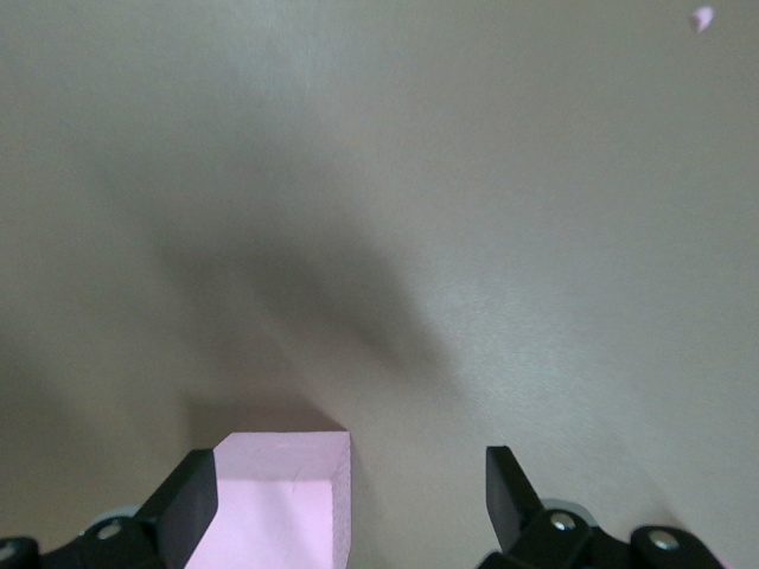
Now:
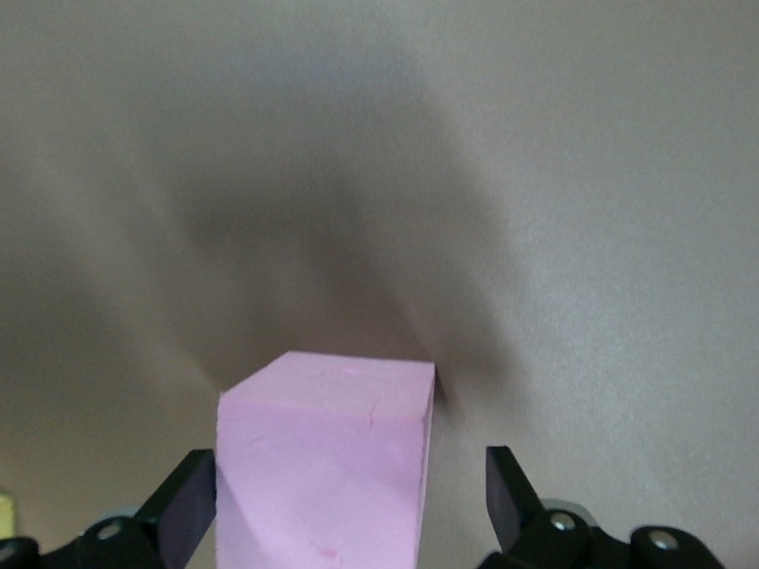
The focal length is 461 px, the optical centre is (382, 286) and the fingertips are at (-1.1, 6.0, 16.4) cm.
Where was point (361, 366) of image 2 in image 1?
[290, 440]
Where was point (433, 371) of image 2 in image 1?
[348, 439]
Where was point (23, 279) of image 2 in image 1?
out of view
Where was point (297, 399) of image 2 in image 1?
[238, 476]
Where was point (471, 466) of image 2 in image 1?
[386, 511]
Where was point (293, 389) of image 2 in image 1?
[235, 467]
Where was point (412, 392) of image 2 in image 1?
[327, 459]
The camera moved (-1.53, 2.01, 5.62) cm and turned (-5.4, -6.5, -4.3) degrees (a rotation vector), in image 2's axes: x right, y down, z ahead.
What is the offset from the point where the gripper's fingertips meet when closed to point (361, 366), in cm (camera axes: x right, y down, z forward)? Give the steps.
Same point in image 1: (290, 440)
Lens distortion: small
With the camera's turn undone = (290, 440) rotated by (5.4, 6.5, 4.3) degrees = (336, 386)
Disparity in x = 336 - 361 = -25 px
Pixels from centre = 336 - 382 = -46 px
Depth = (focal length * move right - pixels from centre * move ahead) / disparity = (461 * (-1.53) - (-46) * 5.62) / (-25) = (-705.33 - (-258.52)) / (-25) = -446.81 / (-25) = 17.9 cm
Right of the camera = (x - centre x) * depth / focal length = (361 - 382) * 17.9 / 461 = -0.8 cm
Down from the camera = (y - centre y) * depth / focal length = (366 - 286) * 17.9 / 461 = 3.1 cm
From the fingertips = (right, down, depth) - fingertips = (-0.8, 3.1, 17.9) - (-1.1, 6.0, 16.4) = (0.3, -2.9, 1.5) cm
Would the fingertips close on that exact spot? no
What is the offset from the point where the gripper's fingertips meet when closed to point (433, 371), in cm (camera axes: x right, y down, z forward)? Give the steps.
Same point in image 1: (348, 439)
Lens distortion: small
With the camera's turn undone = (348, 439) rotated by (5.4, 6.5, 4.3) degrees = (391, 391)
Disparity in x = 391 - 433 = -42 px
Pixels from centre = 391 - 382 = 9 px
Depth = (focal length * move right - pixels from centre * move ahead) / disparity = (461 * (-1.53) - 9 * 5.62) / (-42) = (-705.33 - 50.58) / (-42) = -755.91 / (-42) = 18.0 cm
Right of the camera = (x - centre x) * depth / focal length = (433 - 382) * 18.0 / 461 = 2.0 cm
Down from the camera = (y - centre y) * depth / focal length = (371 - 286) * 18.0 / 461 = 3.3 cm
From the fingertips = (right, down, depth) - fingertips = (2.0, 3.3, 18.0) - (-1.1, 6.0, 16.4) = (3.1, -2.7, 1.6) cm
Would the fingertips close on that exact spot? no
